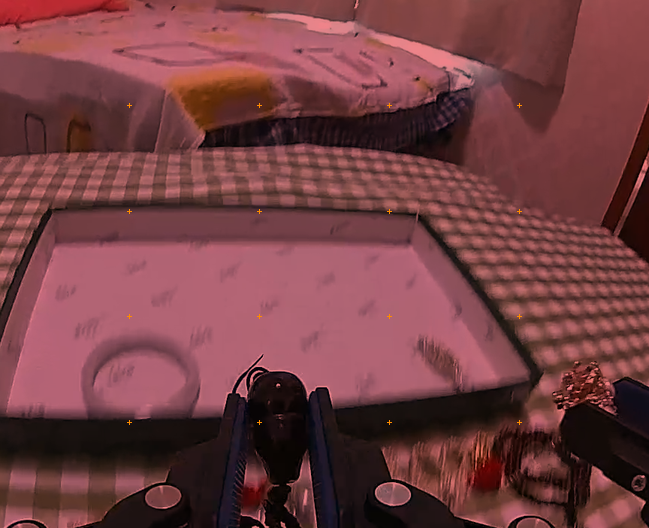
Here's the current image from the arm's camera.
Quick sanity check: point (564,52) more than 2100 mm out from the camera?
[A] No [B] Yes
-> [A]
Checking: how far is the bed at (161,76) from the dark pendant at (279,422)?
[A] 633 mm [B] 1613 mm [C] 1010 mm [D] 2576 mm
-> [A]
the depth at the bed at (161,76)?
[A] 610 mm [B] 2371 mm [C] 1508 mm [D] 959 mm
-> [A]
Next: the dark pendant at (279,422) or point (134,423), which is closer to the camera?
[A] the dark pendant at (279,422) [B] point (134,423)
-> [A]
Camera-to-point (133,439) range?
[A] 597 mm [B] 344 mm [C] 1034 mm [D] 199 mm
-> [D]
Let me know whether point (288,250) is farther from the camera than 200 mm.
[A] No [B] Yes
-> [B]
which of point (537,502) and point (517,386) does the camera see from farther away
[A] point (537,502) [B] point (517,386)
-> [B]
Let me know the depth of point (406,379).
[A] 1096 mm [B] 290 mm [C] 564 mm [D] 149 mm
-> [B]
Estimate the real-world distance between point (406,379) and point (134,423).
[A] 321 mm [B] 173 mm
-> [B]
